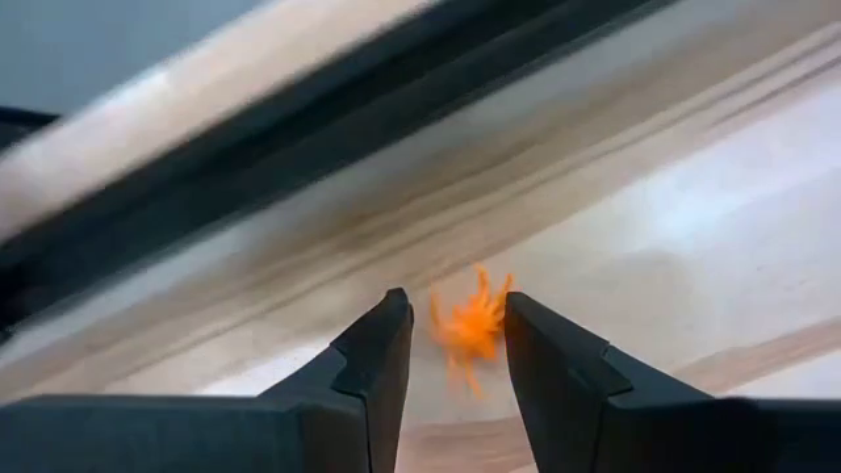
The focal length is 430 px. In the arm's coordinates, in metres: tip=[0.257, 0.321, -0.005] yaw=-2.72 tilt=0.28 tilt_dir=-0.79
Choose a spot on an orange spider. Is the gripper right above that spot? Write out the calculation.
Orange spider: at (468, 334)
Going straight down, the gripper lands at: (462, 313)
Error right in the image ≈ 0.001 m
Error up in the image ≈ -0.006 m
Image right, in the arm's axes = (cos(yaw), sin(yaw)) = (cos(-2.72), sin(-2.72)) = (-0.912, -0.409)
Image up, in the arm's axes = (-sin(yaw), cos(yaw)) = (0.409, -0.912)
Move = error right × image right + error up × image up = 0.001 × (-0.912, -0.409) + (-0.006) × (0.409, -0.912) = (-0.003, 0.005) m
Target = tip + move = (0.257, 0.321) + (-0.003, 0.005) = (0.254, 0.326) m
Length of the move = √((-0.003)² + 0.005²) = 0.006 m
Lined up (within 0.02 m)? 0.006 < 0.02, so yes
